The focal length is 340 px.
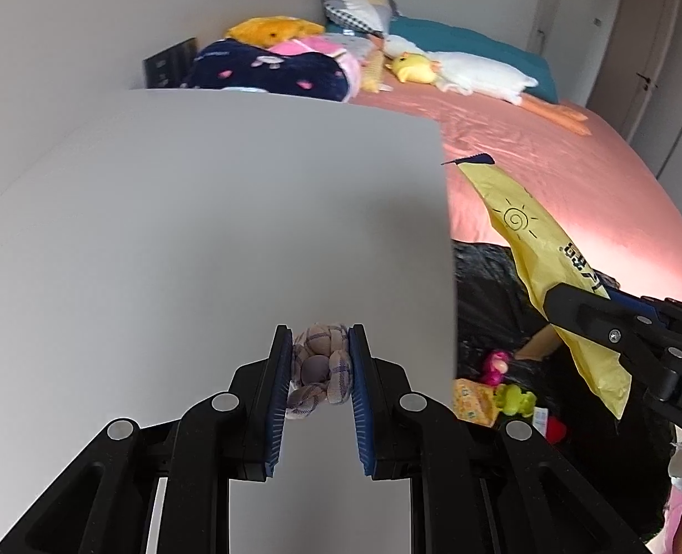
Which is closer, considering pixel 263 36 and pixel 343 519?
pixel 343 519

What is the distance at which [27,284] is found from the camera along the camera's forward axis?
18.7 cm

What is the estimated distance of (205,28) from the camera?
0.560m

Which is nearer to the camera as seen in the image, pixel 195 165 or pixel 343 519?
pixel 343 519

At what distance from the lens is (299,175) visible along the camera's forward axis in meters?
0.299

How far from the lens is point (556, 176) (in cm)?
95.5

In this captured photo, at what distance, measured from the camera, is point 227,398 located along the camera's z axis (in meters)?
0.078

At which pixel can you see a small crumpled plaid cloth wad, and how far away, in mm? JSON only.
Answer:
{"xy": [320, 371], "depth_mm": 114}

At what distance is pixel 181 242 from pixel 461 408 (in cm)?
42.2

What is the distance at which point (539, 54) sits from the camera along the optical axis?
2.821m

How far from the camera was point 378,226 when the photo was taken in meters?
0.268

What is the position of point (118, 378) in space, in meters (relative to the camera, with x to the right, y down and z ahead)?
(-0.128, 0.061, 0.163)

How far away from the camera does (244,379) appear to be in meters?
0.090

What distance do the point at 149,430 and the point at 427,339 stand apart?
17.2 cm

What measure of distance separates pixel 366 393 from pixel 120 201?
28.2 centimetres

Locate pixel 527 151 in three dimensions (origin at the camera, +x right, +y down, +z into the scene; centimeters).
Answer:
(66.8, -43.5, 103.0)

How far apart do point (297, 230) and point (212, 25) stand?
2.208 ft

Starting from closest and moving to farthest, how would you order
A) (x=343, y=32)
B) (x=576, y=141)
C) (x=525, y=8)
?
(x=576, y=141) → (x=343, y=32) → (x=525, y=8)
